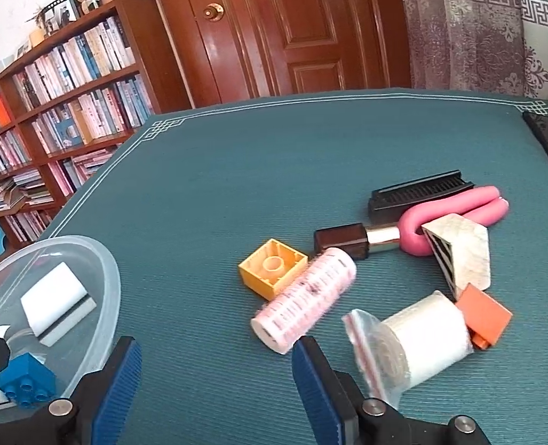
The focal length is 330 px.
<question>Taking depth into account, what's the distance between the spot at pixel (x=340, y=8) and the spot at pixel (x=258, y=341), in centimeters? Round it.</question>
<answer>About 112 cm.</answer>
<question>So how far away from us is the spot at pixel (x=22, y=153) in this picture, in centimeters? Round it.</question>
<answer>About 136 cm.</answer>
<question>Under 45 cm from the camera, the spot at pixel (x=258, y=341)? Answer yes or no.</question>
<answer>Yes.</answer>
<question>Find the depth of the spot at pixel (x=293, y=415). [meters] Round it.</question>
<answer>About 0.15 m.</answer>
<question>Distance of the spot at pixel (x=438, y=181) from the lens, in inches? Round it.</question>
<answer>About 10 in.</answer>
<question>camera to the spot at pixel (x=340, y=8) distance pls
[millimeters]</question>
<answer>About 933 mm.</answer>
